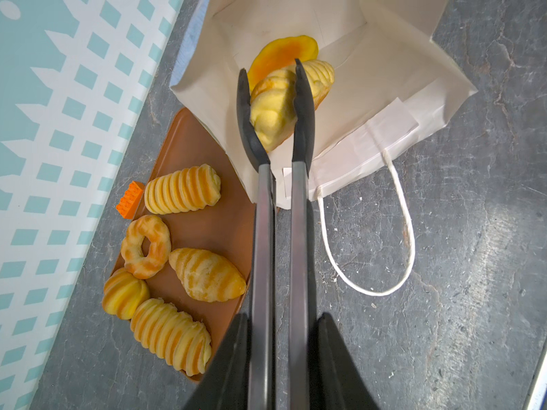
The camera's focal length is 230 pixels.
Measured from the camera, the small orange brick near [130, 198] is 45.1cm away.
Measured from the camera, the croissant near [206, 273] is 34.1cm away.
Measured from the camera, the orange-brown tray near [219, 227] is 39.1cm away.
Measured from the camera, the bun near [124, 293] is 40.1cm away.
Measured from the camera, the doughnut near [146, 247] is 44.2cm away.
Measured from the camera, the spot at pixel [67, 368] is 48.9cm away.
